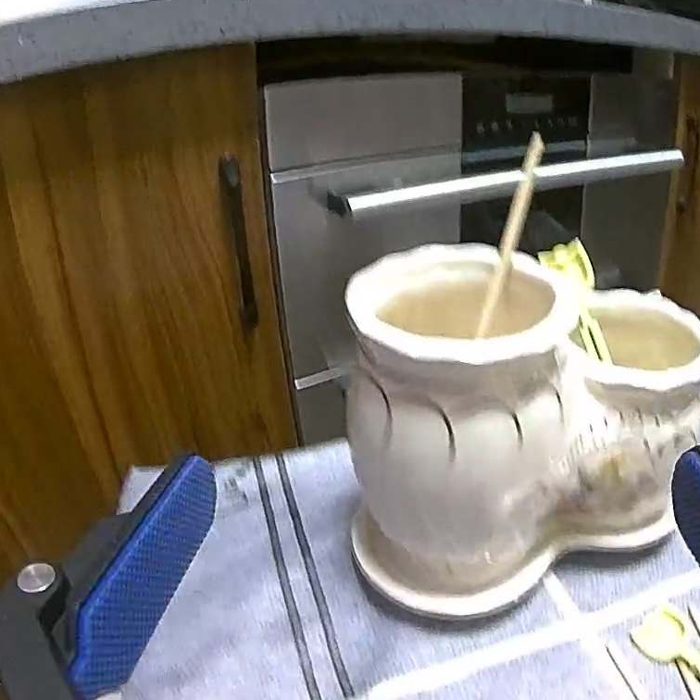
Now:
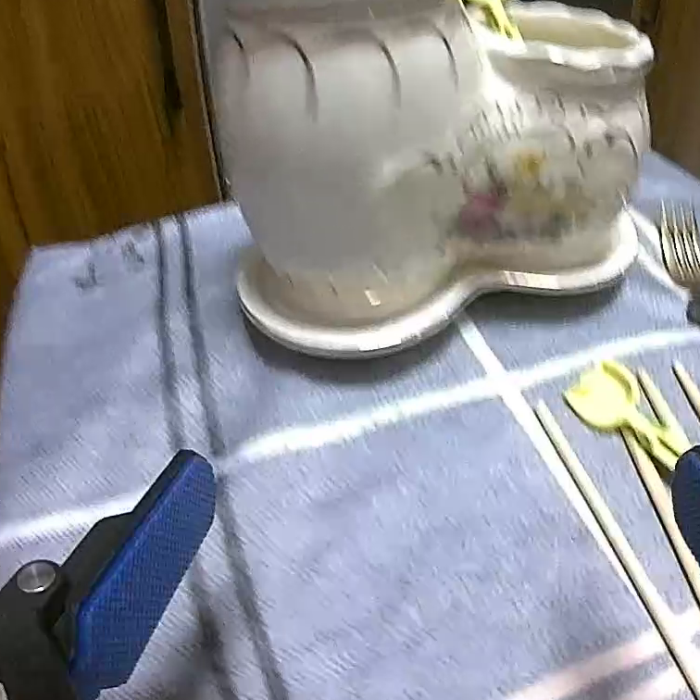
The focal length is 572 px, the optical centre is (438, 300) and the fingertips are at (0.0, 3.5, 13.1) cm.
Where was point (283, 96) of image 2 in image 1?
[426, 446]
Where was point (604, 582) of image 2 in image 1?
out of view
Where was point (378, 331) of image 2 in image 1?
[481, 595]
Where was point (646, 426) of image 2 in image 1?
[697, 657]
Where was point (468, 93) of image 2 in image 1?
[570, 425]
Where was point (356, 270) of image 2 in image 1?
[469, 558]
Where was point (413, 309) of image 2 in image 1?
[509, 575]
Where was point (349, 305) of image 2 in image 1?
[461, 579]
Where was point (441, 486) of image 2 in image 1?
out of view
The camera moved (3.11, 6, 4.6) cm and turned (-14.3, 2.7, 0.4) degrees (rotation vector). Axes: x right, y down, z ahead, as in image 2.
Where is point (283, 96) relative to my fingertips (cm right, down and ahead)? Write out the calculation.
Match in image 1: (426, 446)
Lens distortion: too large to triangulate
Depth by eye: about 15.2 cm
Right of the camera: about -4.4 cm
Down from the camera: about -5.8 cm
From the fingertips = (right, down, depth) - fingertips = (-4.4, -5.8, 15.2) - (0.0, 3.5, 13.1) = (-4.4, -9.3, 2.1) cm
If I closed now, would that point be between the fingertips? no
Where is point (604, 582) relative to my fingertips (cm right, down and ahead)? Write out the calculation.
Match in image 1: out of view, so can't triangulate
Depth by eye: about 16.0 cm
Right of the camera: about 5.3 cm
Down from the camera: about 9.0 cm
From the fingertips = (right, down, depth) - fingertips = (5.3, 9.0, 16.0) - (0.0, 3.5, 13.1) = (5.3, 5.5, 2.9) cm
If I closed now, would that point be between the fingertips? no
